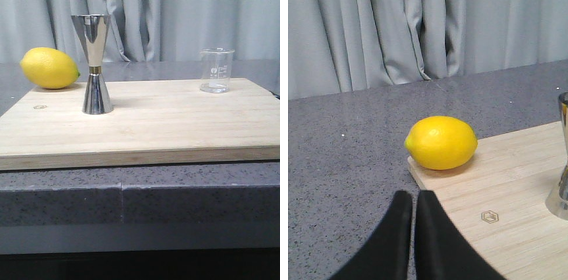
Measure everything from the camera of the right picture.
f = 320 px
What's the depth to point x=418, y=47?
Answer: approximately 0.686 meters
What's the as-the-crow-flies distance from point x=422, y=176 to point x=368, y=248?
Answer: approximately 0.310 meters
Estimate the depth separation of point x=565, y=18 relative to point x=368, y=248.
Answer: approximately 0.734 meters
